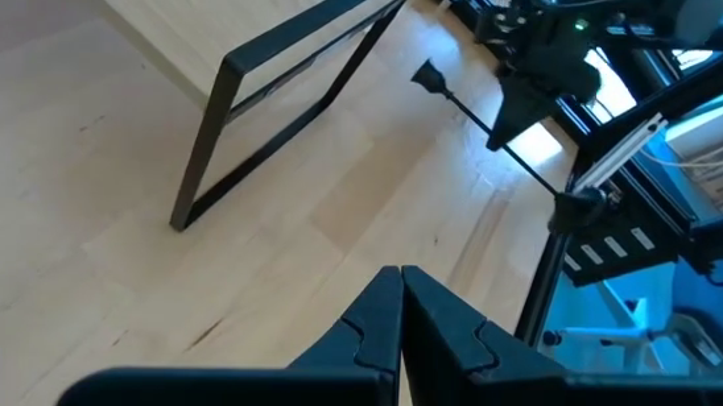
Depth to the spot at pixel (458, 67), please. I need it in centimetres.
58.0 centimetres

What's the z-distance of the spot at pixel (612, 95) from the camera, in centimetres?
78.6 centimetres

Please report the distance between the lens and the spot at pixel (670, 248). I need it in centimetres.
67.7 centimetres

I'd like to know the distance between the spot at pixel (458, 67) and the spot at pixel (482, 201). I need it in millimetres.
200 millimetres

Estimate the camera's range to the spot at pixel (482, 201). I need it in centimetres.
49.4 centimetres

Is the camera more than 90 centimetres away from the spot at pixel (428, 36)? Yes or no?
no

